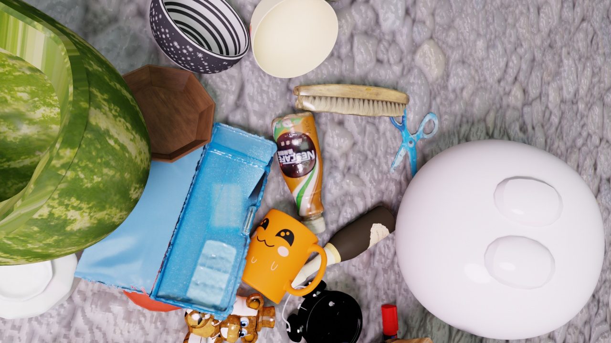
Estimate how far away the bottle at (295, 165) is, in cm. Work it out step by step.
Opposite edges: (292, 113), (316, 234)
Actual span parallel to the image plane ≈ 16.9 cm
Span in the image = √((316 - 292)² + (234 - 113)²) = 123 px
Focal length ≈ 440 px
Distance from the camera = focal length × actual span / span in the image = 440 × 16.9 / 123 = 60.5 cm
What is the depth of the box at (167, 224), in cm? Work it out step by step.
Opposite edges: (216, 123), (162, 302)
Actual span parallel to the image plane ≈ 22.2 cm
Span in the image = √((216 - 162)² + (302 - 123)²) = 187 px
Distance from the camera = focal length × actual span / span in the image = 440 × 22.2 / 187 = 52.2 cm
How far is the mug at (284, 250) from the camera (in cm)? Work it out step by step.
Opposite edges: (251, 236), (319, 283)
Actual span parallel to the image plane ≈ 10.6 cm
Span in the image = √((319 - 251)² + (283 - 236)²) = 83 px
Distance from the camera = focal length × actual span / span in the image = 440 × 10.6 / 83 = 56.2 cm
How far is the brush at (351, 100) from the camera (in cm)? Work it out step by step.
Opposite edges: (293, 93), (408, 103)
Actual span parallel to the image plane ≈ 17.0 cm
Span in the image = √((408 - 293)² + (103 - 93)²) = 115 px
Distance from the camera = focal length × actual span / span in the image = 440 × 17.0 / 115 = 65.0 cm
